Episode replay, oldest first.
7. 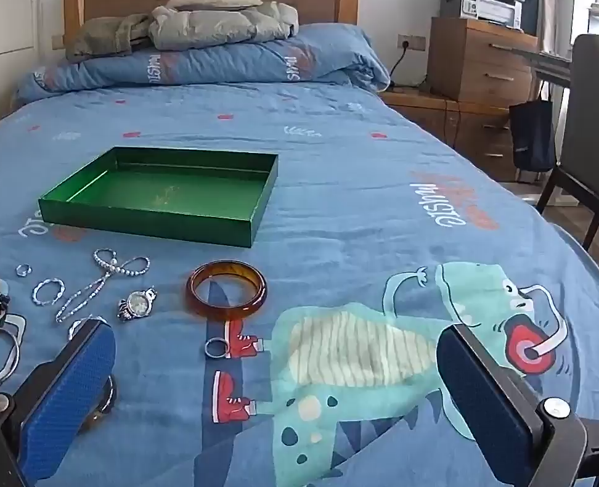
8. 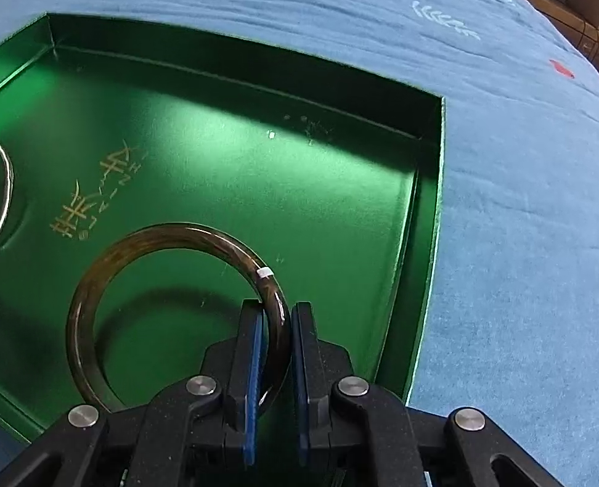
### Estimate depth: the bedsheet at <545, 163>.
0.237 m

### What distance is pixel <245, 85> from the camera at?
0.220 m

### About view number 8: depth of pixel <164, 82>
0.215 m

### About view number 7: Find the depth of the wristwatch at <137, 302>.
0.335 m

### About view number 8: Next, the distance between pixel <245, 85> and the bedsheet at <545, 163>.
0.223 m

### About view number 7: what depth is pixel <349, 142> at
0.793 m

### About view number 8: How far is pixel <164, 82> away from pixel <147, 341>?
0.165 m

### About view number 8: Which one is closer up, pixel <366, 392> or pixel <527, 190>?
pixel <366, 392>

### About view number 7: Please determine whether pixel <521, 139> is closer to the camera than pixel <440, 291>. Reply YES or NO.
NO

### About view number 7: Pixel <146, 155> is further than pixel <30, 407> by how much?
0.544 m

